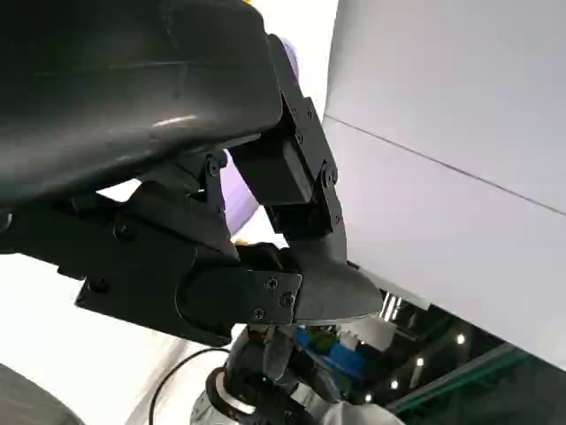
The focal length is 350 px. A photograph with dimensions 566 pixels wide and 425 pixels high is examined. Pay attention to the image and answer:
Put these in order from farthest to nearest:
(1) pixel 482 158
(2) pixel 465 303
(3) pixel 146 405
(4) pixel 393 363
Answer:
(4) pixel 393 363 > (2) pixel 465 303 > (1) pixel 482 158 > (3) pixel 146 405

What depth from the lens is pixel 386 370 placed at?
3.68m

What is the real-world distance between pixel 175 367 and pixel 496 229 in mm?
595

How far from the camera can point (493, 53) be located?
1.524 ft

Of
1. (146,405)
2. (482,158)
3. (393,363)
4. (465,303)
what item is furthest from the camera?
(393,363)

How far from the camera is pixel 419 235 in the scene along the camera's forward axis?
0.74 meters

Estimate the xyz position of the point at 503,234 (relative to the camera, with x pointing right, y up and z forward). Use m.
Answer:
(0.403, -0.038, 0.645)

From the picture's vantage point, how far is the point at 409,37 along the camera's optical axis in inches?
19.52

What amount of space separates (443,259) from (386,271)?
15.8 centimetres

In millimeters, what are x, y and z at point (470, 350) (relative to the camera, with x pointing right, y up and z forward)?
(1509, -1128, 2845)

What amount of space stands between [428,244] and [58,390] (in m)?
0.69

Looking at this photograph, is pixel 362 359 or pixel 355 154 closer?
pixel 355 154

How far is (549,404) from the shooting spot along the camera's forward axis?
7.023ft

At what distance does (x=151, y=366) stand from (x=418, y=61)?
0.54 meters

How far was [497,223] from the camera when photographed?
637mm

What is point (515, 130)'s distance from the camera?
1.693 feet

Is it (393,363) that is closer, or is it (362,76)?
(362,76)

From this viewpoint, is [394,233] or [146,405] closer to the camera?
[146,405]

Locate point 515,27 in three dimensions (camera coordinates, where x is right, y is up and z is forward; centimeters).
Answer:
(28.7, 23.5, 43.4)

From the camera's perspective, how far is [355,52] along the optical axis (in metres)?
0.55

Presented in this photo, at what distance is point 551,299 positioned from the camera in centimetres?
68.9

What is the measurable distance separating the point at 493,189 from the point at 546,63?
21.4 cm

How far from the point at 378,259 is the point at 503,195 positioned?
0.34 metres
